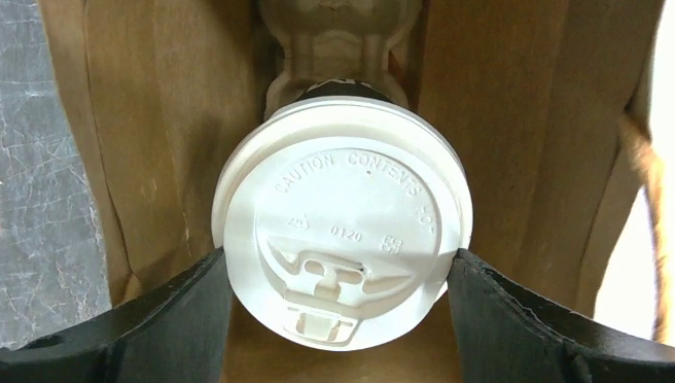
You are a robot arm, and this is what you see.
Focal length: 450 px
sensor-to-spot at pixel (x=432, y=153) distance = 0.13m
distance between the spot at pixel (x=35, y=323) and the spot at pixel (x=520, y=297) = 0.31m
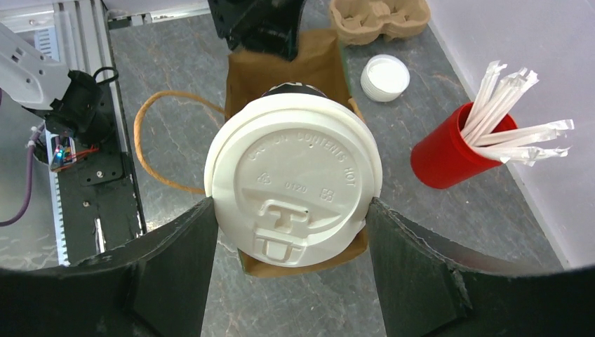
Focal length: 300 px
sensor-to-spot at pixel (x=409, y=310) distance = 0.09m
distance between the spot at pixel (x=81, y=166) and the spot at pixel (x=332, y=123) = 0.54m
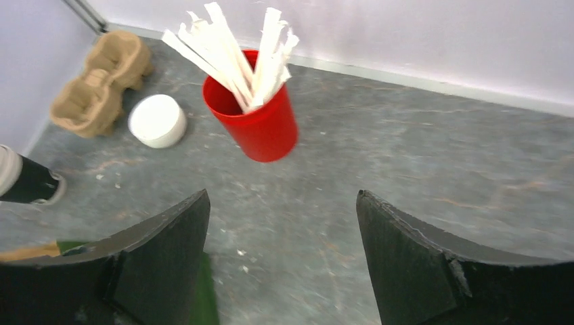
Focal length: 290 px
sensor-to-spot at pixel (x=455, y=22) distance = 0.40m
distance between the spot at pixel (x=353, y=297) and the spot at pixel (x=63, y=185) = 0.55m
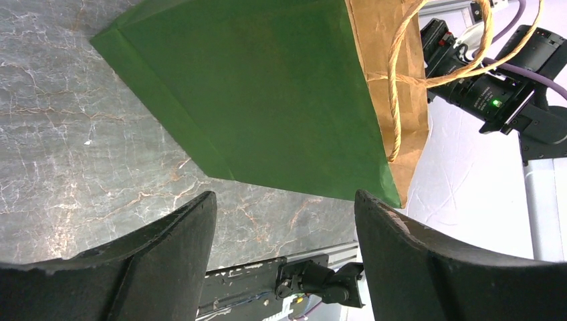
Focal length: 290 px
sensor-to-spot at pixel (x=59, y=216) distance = 0.28m
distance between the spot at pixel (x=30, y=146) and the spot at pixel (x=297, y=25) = 0.26m
